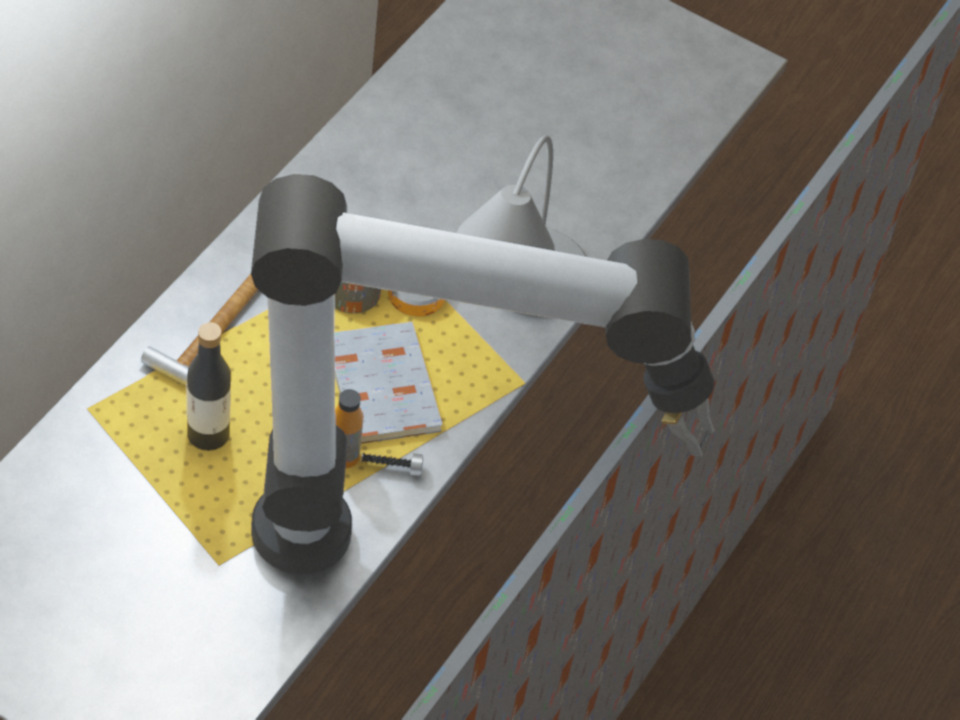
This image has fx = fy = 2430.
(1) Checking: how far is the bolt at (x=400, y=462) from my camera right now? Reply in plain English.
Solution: The camera's distance to the bolt at (x=400, y=462) comes out to 11.1 feet.
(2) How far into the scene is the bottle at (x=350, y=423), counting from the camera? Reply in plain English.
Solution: The bottle at (x=350, y=423) lies at roughly 10.8 feet from the camera.
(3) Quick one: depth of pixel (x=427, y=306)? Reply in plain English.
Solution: Relative to the camera, pixel (x=427, y=306) sits at a depth of 11.6 feet.
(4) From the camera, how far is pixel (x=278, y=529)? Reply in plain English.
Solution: In camera coordinates, pixel (x=278, y=529) has a depth of 10.7 feet.
